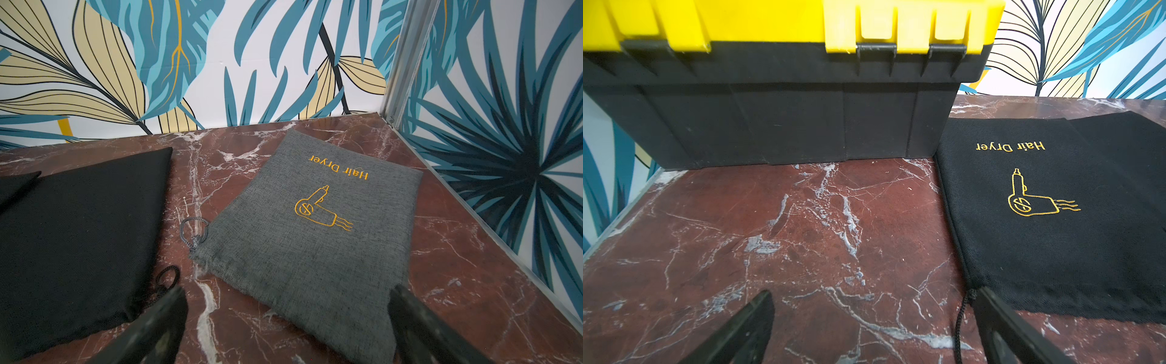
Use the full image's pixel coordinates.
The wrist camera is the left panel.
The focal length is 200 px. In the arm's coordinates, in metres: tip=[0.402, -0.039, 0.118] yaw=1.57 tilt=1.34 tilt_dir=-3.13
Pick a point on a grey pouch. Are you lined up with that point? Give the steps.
Grey pouch: at (315, 227)
Where the gripper would land if lowered straight down: (291, 355)
Gap right in the image ~ 0.028 m
Gap up in the image ~ 0.109 m
Image right, in the arm's axes = (cos(yaw), sin(yaw)) = (cos(1.57), sin(1.57)) = (0.001, 1.000)
Image up, in the arm's axes = (-sin(yaw), cos(yaw)) = (-1.000, 0.001)
Move = gap right * image right + gap up * image up = 0.028 * (0.001, 1.000) + 0.109 * (-1.000, 0.001) = (-0.109, 0.028) m
Goal = tip + move = (0.402, -0.039) + (-0.109, 0.028) = (0.293, -0.011) m
Length of the move = sqrt((-0.109)**2 + 0.028**2) = 0.113 m
Lined up (within 0.02 m)? 0.113 >= 0.02, so no
